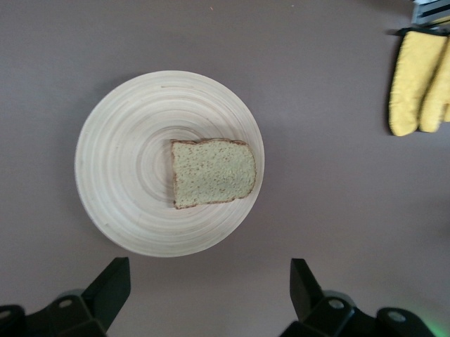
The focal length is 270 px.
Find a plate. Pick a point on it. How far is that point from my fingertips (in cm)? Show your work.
Where the fingertips would meet: pixel (210, 274), depth ≈ 16.4 cm
Plate: pixel (124, 175), depth ≈ 42.5 cm
Forward = object depth − fingertip depth = 42.5 − 16.4 = 26.1 cm
Right of the fingertips ≈ -15.1 cm
Down from the fingertips ≈ -5.7 cm
Distance = √(forward² + right² + down²) = √(26.1² + (-15.1)² + (-5.7)²) = 30.7 cm
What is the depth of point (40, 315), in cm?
10.5
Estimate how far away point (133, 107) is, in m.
0.403
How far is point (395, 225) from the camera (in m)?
0.715
